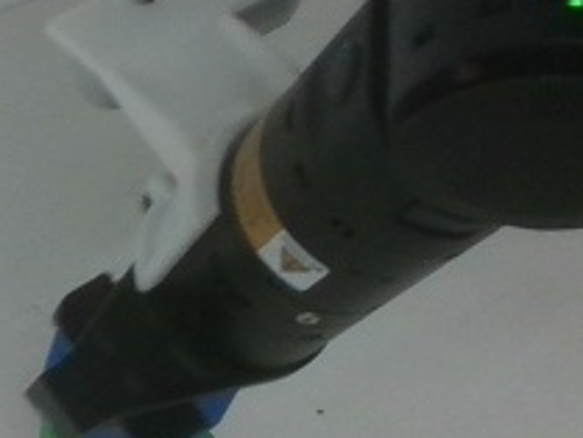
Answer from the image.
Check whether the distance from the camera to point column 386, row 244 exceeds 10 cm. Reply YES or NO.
YES

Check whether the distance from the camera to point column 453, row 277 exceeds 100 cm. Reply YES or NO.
NO

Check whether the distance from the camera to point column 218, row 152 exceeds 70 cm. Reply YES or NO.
NO

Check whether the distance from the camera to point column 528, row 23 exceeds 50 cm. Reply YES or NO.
NO

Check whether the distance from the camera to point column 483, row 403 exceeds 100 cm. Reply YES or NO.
NO

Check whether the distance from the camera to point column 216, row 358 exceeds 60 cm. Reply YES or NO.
NO

